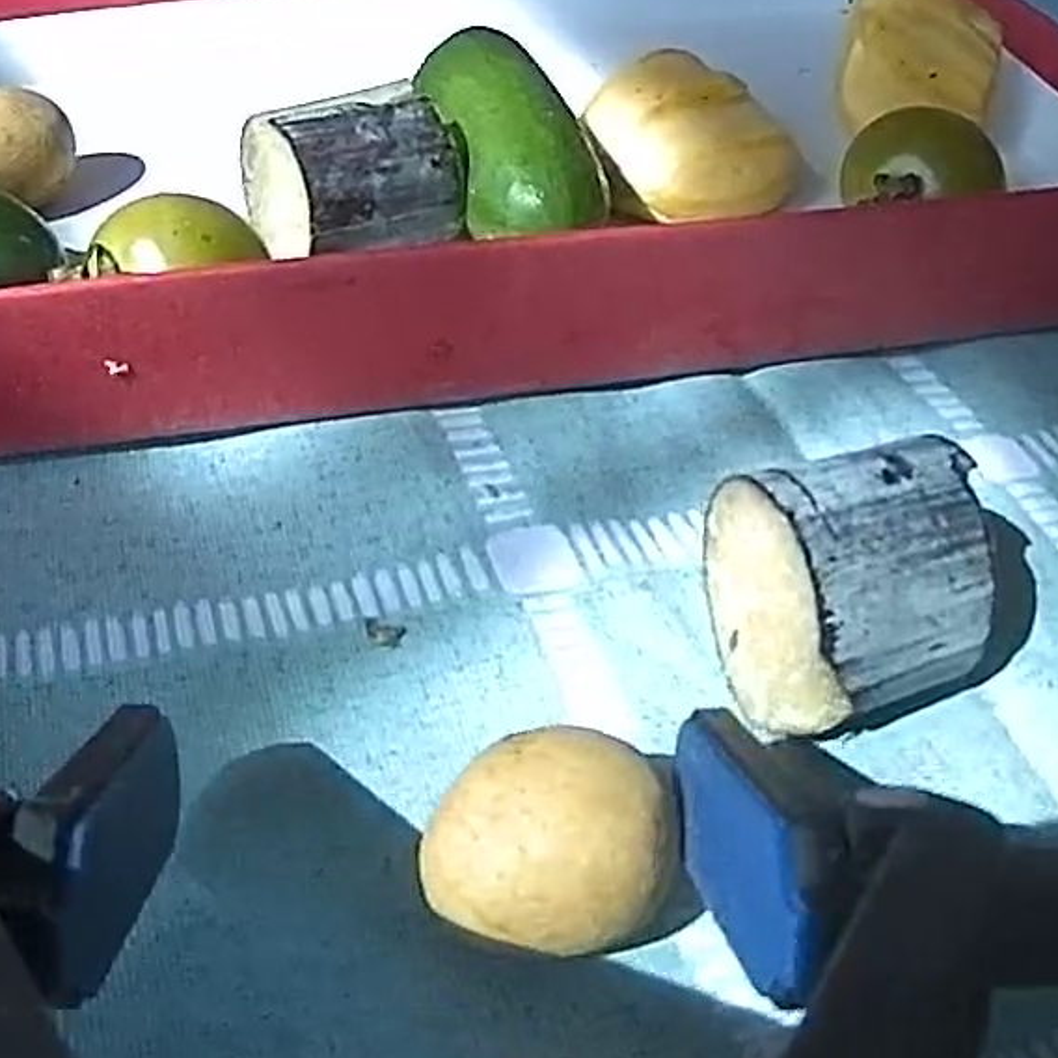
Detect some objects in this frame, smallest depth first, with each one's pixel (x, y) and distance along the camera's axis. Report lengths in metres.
yellow round fruit: [554, 840], 0.143 m
sugarcane piece: [844, 591], 0.162 m
green round fruit: [164, 231], 0.227 m
sugarcane piece: [377, 168], 0.259 m
green cucumber: [531, 166], 0.265 m
green round fruit: [919, 151], 0.265 m
yellow ridged fruit: [686, 138], 0.289 m

